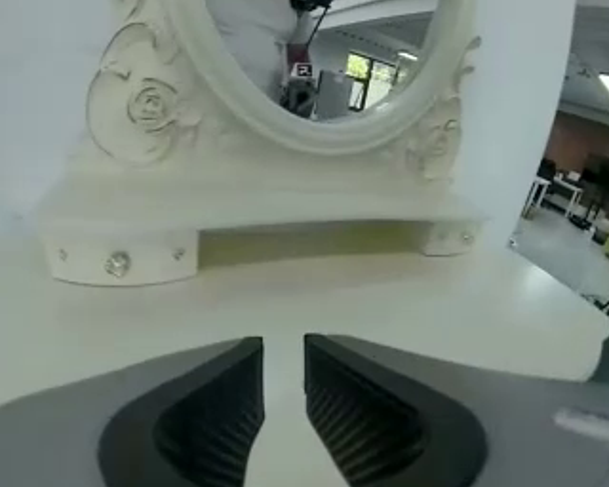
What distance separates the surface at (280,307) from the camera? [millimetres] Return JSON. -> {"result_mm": 344}
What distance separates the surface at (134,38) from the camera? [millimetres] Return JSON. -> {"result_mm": 252}
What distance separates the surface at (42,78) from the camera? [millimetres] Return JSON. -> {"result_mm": 251}
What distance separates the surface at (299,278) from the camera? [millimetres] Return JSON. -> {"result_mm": 399}
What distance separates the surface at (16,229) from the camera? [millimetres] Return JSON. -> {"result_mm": 314}
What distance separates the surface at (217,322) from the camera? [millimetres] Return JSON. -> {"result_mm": 299}
